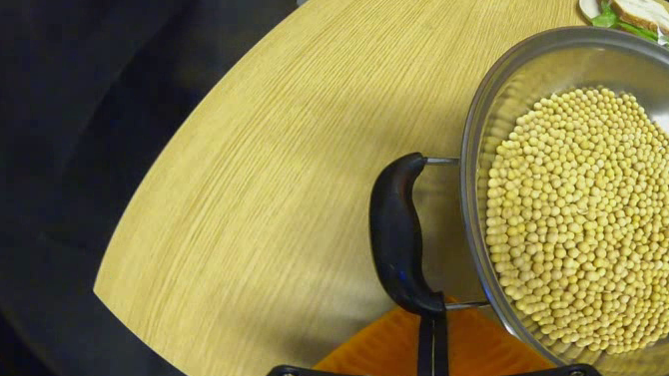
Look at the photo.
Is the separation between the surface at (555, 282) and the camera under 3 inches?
Nope

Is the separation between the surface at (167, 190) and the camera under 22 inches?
Yep

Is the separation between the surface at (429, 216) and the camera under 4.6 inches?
Nope

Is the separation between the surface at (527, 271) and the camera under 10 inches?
Yep

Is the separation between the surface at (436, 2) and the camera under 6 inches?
Nope

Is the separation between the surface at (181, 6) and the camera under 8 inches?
Nope

